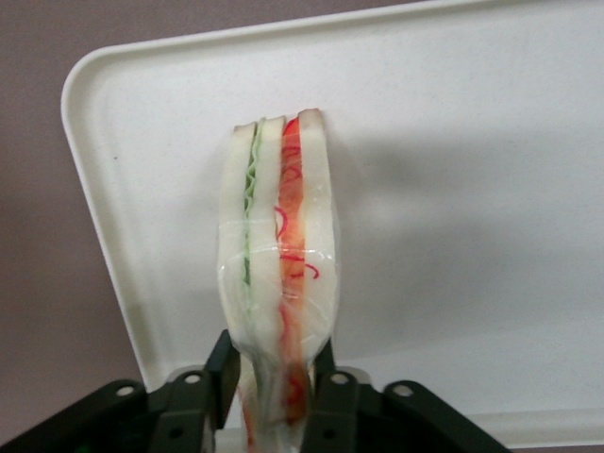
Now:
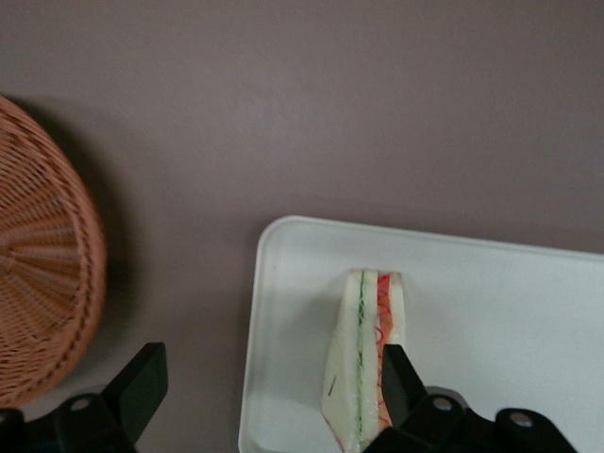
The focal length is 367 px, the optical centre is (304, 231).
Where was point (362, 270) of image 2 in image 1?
[256, 123]
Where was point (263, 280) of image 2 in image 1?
[106, 183]
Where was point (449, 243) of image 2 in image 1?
[399, 30]
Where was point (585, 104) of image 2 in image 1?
out of view
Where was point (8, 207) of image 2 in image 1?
out of view
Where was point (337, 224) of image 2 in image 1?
[183, 46]
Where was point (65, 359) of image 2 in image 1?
out of view
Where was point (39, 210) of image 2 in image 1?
out of view
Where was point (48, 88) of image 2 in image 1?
out of view
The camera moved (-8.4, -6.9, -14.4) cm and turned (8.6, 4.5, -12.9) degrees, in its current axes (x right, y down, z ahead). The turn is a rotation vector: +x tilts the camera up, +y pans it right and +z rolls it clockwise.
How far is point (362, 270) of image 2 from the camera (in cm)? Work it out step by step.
In image 1: (256, 123)
Lens distortion: small
Corrected for the turn = (256, 123) rotated by (-8.6, -4.5, 12.9) degrees = (247, 169)
Disparity in x = 247 - 362 = -115 px
Pixels from centre = 247 - 304 = -57 px
Depth = (focal length * move right - pixels from centre * move ahead) / disparity = (367 * (-8.4) - (-57) * (-14.4)) / (-115) = (-3082.8 - 820.8) / (-115) = -3903.6 / (-115) = 33.9 cm
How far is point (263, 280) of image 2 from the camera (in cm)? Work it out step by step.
In image 1: (106, 183)
Lens distortion: small
Corrected for the turn = (106, 183) rotated by (-8.6, -4.5, 12.9) degrees = (81, 190)
Disparity in x = 81 - 263 = -182 px
Pixels from centre = 81 - 304 = -223 px
Depth = (focal length * move right - pixels from centre * move ahead) / disparity = (367 * (-8.4) - (-223) * (-14.4)) / (-182) = (-3082.8 - 3211.2) / (-182) = -6294 / (-182) = 34.6 cm
